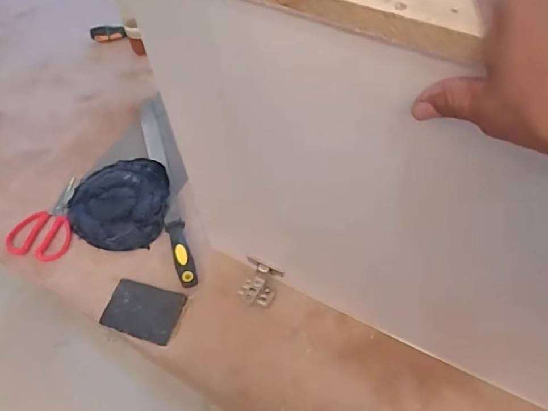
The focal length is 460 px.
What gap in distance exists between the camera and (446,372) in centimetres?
60.7

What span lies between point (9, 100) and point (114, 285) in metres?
0.484

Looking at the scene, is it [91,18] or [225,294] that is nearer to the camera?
[225,294]

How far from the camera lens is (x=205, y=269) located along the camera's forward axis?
0.708 m

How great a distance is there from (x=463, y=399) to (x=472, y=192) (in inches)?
11.73

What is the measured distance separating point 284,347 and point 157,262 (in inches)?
9.36

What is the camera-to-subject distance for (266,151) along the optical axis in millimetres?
563

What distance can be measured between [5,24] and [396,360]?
1.056 meters

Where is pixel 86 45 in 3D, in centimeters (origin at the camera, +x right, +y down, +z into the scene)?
(-40.4, -34.3, 97.8)

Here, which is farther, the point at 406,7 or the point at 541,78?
the point at 406,7

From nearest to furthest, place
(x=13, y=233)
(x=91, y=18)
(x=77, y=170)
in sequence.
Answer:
(x=13, y=233), (x=77, y=170), (x=91, y=18)

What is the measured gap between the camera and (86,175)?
2.689 ft

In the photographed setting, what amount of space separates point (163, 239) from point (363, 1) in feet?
1.805

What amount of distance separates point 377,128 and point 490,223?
155mm

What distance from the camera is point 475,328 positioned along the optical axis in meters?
0.515

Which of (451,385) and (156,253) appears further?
(156,253)

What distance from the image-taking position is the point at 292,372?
631 millimetres

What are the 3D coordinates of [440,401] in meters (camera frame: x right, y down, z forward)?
(0.219, 0.258, 0.599)

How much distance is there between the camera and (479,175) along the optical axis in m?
0.462

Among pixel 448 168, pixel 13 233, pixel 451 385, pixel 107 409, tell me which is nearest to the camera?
pixel 448 168

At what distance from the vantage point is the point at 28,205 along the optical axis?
77.5cm

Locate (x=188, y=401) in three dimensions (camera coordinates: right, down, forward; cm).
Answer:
(-24.1, 54.9, 127.8)

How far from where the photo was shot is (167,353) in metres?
0.641
